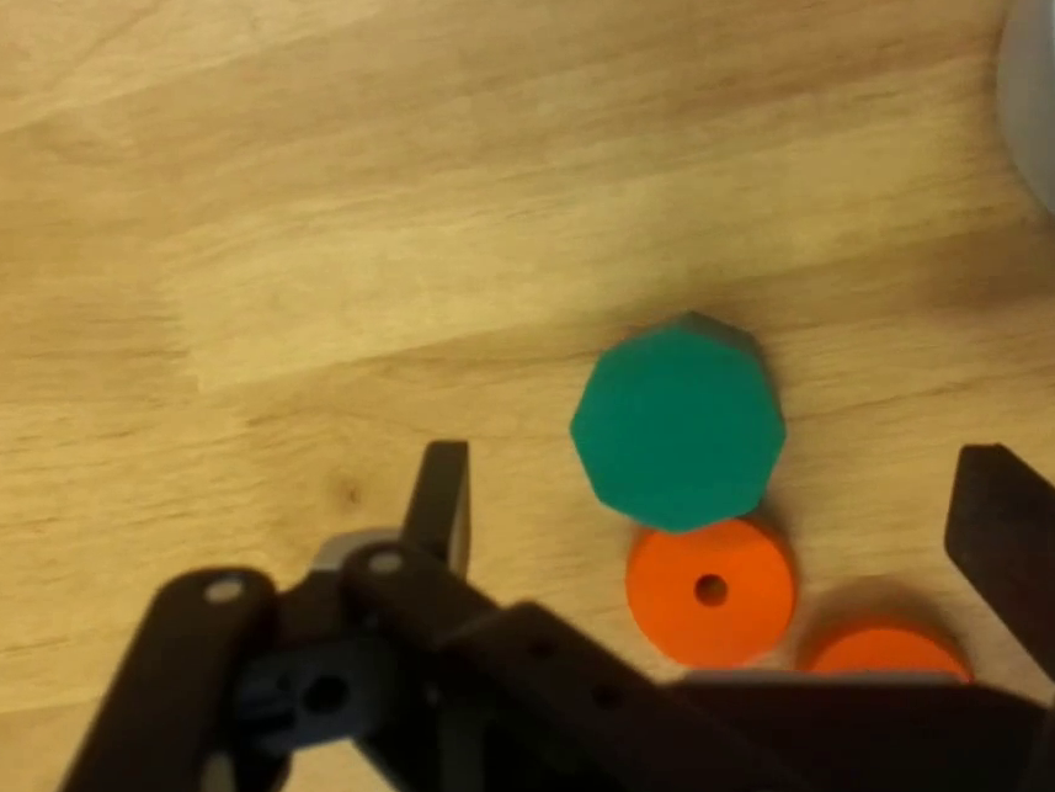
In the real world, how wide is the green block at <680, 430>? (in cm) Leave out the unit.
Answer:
4
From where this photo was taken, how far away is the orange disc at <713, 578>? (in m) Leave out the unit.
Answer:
0.20
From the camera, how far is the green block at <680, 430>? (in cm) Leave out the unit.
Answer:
16
